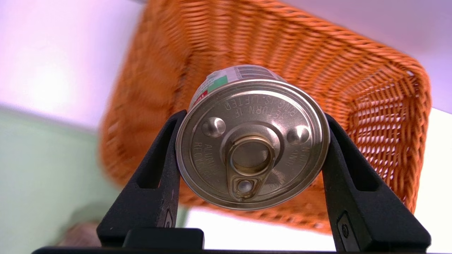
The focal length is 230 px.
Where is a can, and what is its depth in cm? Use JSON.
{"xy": [253, 138], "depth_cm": 9.4}
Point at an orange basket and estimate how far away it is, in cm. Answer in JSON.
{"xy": [200, 36], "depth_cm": 25.4}
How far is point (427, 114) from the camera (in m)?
0.230
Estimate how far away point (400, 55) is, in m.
0.232
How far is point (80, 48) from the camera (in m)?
0.259
